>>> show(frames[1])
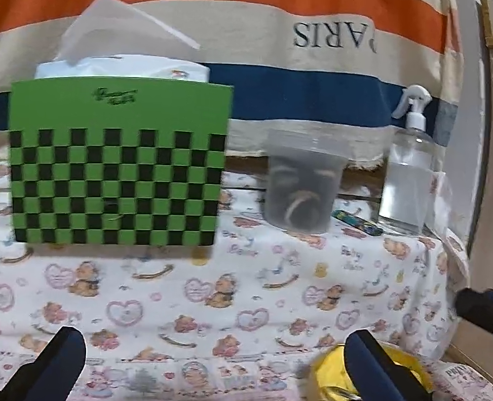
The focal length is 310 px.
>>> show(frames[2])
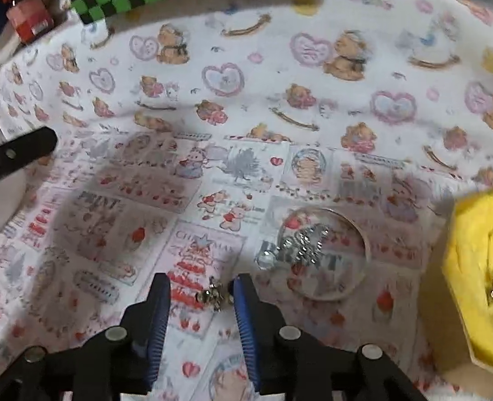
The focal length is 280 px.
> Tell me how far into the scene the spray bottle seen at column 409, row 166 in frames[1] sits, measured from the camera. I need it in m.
0.396 metres
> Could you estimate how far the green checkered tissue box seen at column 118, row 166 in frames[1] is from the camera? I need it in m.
0.217 metres
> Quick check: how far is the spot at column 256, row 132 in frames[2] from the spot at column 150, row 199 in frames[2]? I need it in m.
0.108 metres
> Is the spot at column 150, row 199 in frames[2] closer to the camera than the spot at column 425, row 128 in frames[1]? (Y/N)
Y
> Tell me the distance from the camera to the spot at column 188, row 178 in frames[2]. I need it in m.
0.226 metres
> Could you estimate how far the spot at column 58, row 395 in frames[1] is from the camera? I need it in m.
0.069 metres
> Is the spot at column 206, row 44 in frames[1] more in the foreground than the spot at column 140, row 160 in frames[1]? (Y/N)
N
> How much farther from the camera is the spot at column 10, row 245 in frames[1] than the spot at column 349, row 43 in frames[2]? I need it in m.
0.068 metres
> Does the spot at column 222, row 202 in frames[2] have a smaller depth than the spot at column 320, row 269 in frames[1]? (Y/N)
Y
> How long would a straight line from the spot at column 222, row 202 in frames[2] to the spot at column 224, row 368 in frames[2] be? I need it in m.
0.117 metres
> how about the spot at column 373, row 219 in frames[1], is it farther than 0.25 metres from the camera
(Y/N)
Y
